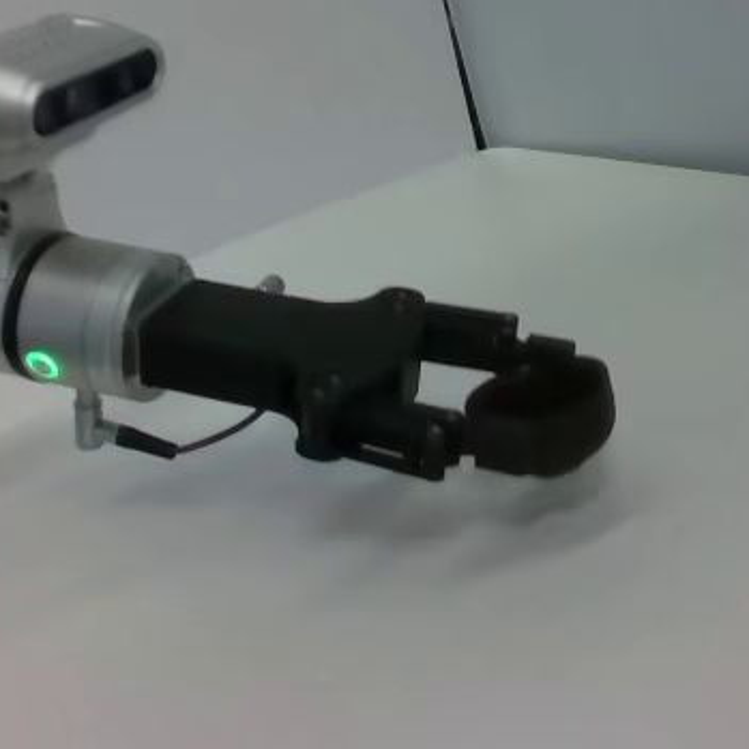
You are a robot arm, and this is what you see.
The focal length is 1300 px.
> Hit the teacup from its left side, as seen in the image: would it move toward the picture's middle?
no
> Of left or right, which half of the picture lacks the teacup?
left
